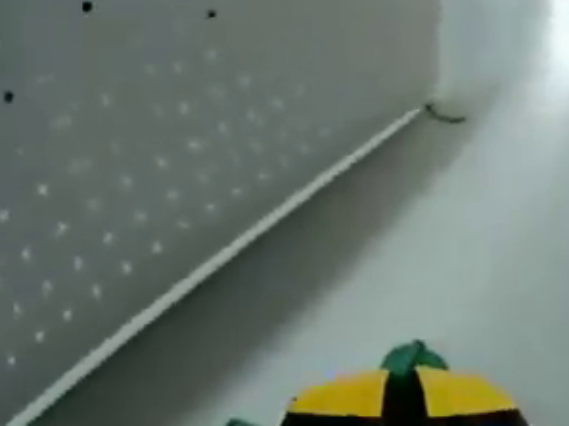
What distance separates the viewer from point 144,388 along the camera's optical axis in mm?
240

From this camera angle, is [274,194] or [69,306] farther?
[274,194]

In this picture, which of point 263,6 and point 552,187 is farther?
point 552,187

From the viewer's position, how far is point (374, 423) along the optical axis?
0.254ft

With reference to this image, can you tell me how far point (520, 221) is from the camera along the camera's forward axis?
1.010 ft

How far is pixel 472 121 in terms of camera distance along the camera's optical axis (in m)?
0.45

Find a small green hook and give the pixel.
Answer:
(410,359)

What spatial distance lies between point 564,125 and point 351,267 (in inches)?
14.35

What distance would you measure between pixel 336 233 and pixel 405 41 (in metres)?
0.22

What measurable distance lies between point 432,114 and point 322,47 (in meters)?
0.22

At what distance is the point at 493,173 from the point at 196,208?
0.28 meters

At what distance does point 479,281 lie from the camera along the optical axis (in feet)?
0.89

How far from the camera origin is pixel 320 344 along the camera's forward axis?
0.25 meters

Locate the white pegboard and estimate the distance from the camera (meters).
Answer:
[121,94], 0.207 meters

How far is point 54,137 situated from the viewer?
187 millimetres

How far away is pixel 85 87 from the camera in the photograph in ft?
0.62

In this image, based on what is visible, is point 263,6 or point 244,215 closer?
point 263,6

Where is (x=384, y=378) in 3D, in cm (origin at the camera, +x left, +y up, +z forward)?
(-2.5, -4.5, 10.2)

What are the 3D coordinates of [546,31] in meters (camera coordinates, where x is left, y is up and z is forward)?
(-0.627, 0.451, 0.778)
